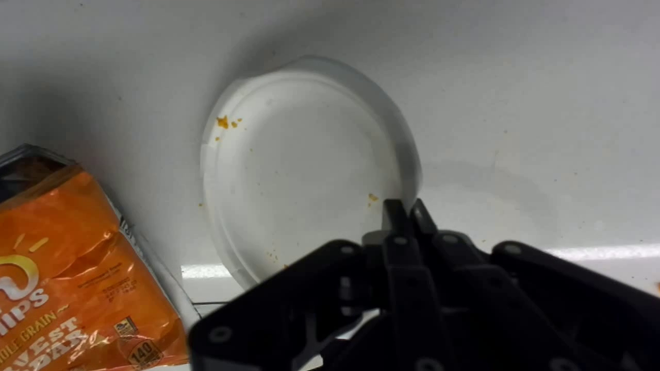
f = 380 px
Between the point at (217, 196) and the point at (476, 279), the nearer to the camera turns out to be the point at (476, 279).
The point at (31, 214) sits 18 cm from the camera.
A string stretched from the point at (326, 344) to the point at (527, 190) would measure 18 cm.
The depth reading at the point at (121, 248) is 23 cm.
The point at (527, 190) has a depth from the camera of 24 cm.
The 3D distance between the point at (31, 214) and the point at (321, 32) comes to 18 cm.
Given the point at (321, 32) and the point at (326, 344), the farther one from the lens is the point at (321, 32).
